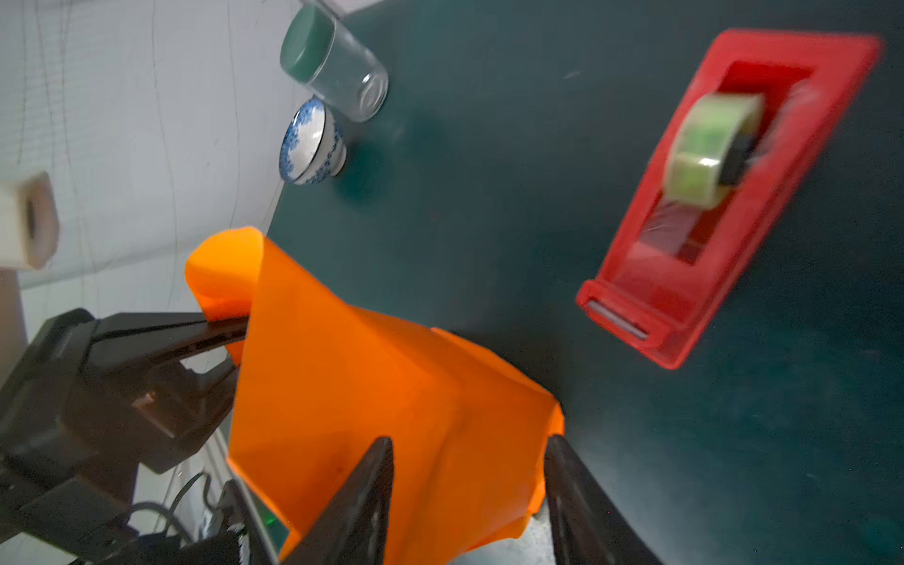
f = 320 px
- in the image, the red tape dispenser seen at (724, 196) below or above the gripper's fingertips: above
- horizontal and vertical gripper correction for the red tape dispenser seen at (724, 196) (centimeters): right: 12; up: 5
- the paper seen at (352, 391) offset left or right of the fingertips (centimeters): left: 4
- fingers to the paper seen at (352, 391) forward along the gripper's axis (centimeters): 2
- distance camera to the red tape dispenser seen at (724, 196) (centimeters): 15
